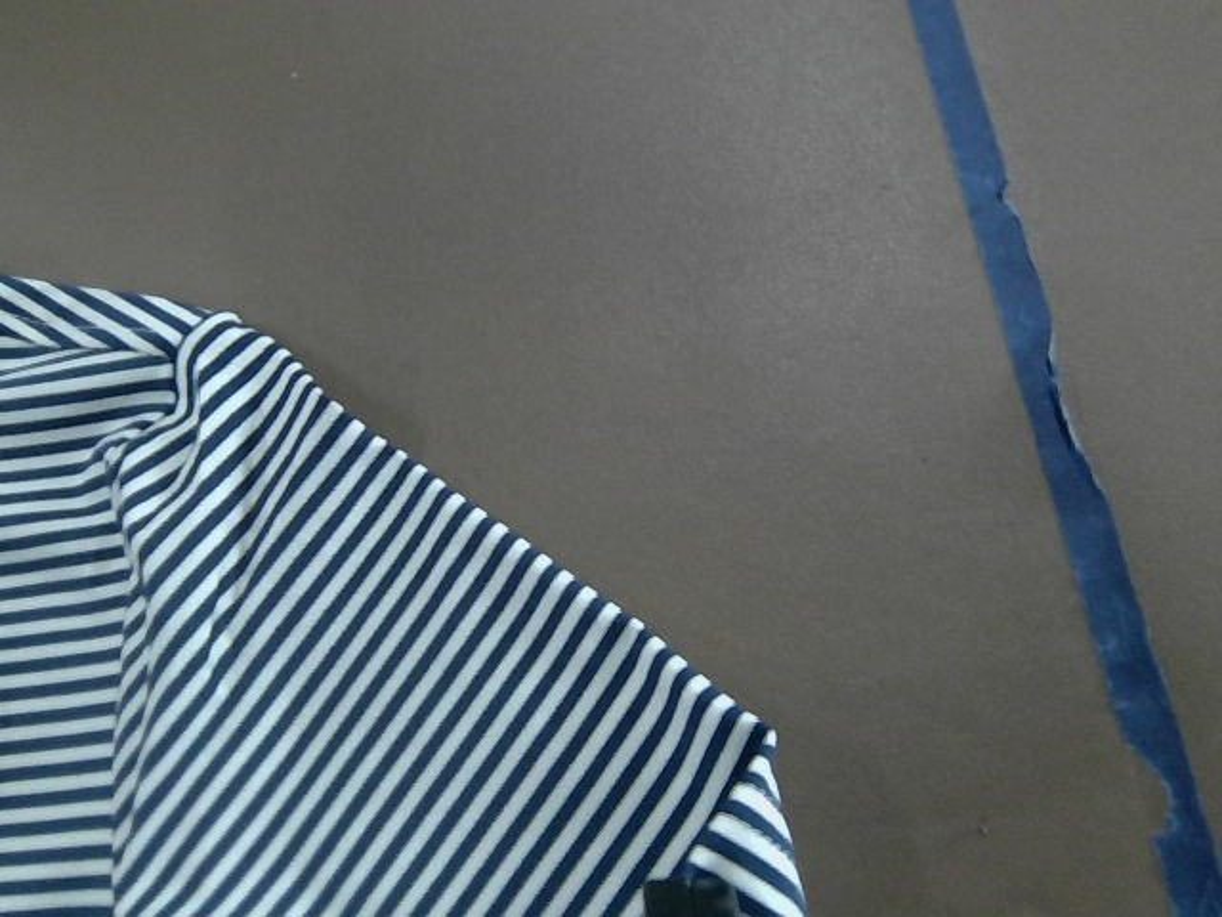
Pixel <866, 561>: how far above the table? 0.0 in
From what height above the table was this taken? 7.6 in
